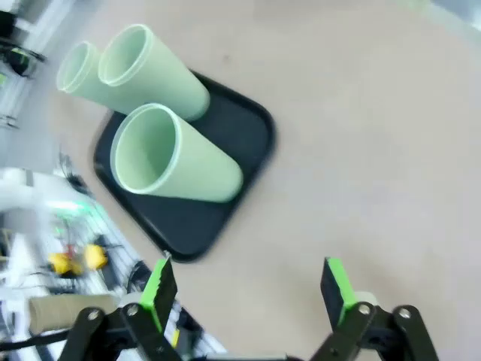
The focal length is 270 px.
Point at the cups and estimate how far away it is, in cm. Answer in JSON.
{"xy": [174, 161], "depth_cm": 23.0}
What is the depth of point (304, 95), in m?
0.36
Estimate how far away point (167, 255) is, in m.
0.40
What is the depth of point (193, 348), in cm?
52.7
